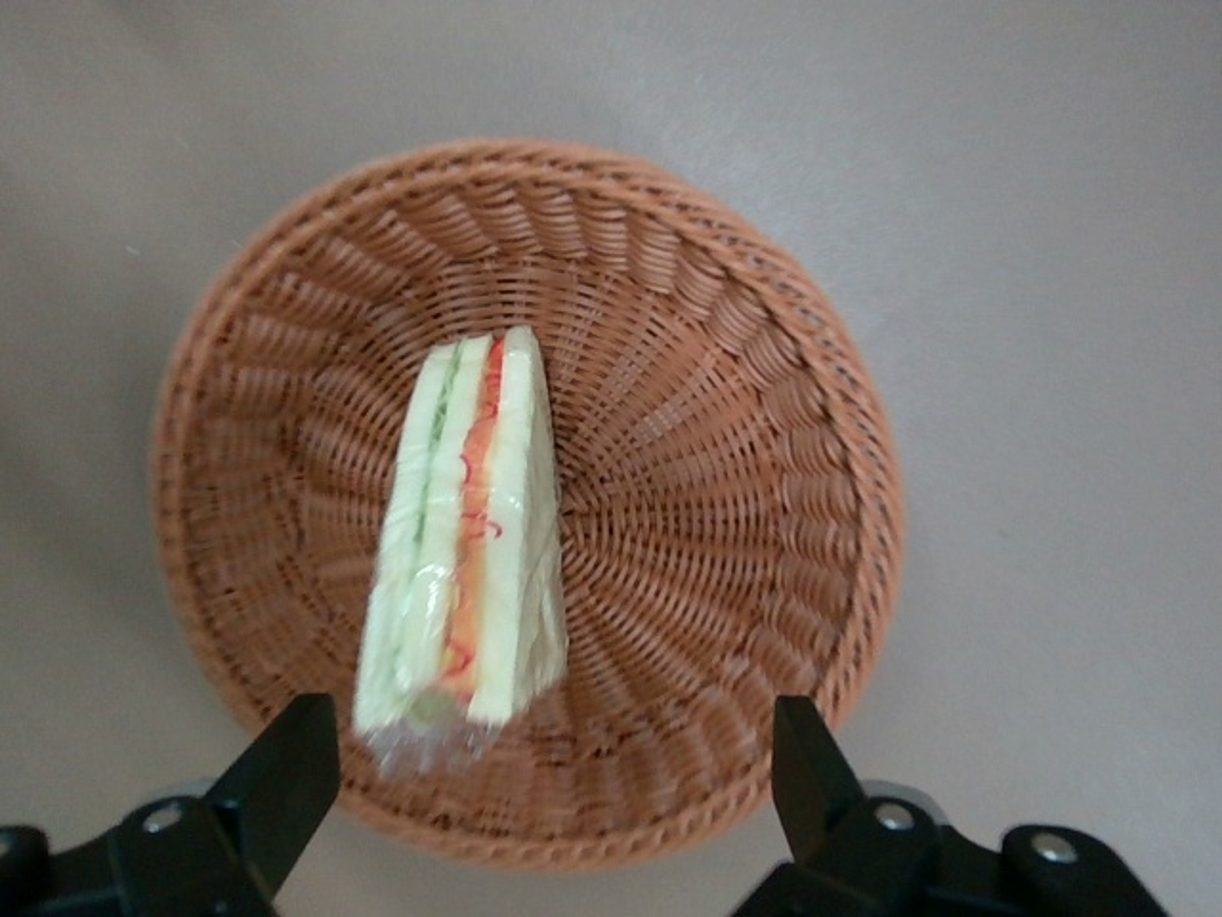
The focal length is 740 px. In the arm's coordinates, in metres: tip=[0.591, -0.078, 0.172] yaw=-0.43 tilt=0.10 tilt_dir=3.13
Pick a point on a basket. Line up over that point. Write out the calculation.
Basket: at (659, 507)
Where the gripper would land: (619, 513)
Gap right in the image ≈ 0.018 m
Gap up in the image ≈ 0.003 m
Image right, in the arm's axes = (cos(yaw), sin(yaw)) = (cos(-0.43), sin(-0.43)) = (0.909, -0.417)
Image up, in the arm's axes = (-sin(yaw), cos(yaw)) = (0.417, 0.909)
Move = gap right * image right + gap up * image up = 0.018 * (0.909, -0.417) + 0.003 * (0.417, 0.909) = (0.018, -0.005) m
Goal = tip + move = (0.591, -0.078) + (0.018, -0.005) = (0.609, -0.083) m
Length of the move = sqrt(0.018^2 + (-0.005)^2) = 0.019 m
Already lined up (within 0.02 m)? 0.019 < 0.02, so yes
